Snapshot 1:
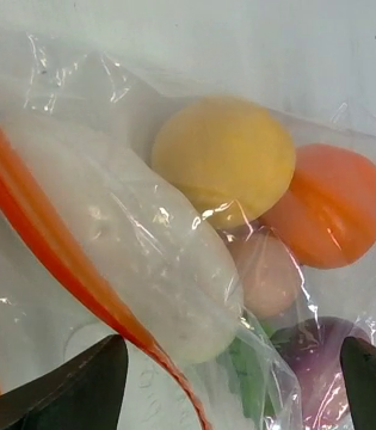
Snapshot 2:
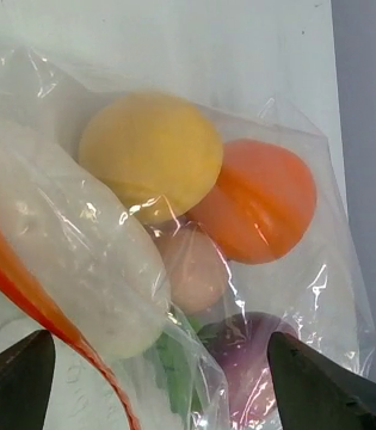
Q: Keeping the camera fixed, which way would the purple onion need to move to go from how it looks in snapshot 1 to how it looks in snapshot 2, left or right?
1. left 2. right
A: 1.
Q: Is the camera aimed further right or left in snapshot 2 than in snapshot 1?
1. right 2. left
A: 1.
